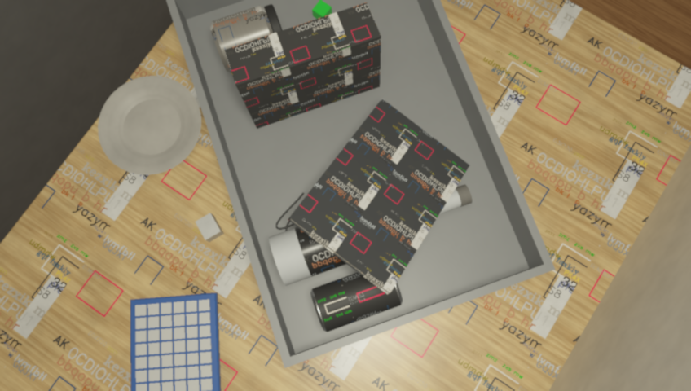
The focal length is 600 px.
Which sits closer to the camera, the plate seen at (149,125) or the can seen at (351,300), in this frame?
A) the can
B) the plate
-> A) the can
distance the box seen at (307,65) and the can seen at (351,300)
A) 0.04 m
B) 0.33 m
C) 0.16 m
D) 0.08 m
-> B) 0.33 m
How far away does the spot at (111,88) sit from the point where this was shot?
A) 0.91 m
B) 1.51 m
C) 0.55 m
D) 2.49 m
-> B) 1.51 m
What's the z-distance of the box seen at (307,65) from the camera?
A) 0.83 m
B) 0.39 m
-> A) 0.83 m
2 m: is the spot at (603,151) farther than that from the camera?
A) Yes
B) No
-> B) No
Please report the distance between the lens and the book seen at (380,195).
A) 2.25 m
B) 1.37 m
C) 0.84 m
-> C) 0.84 m
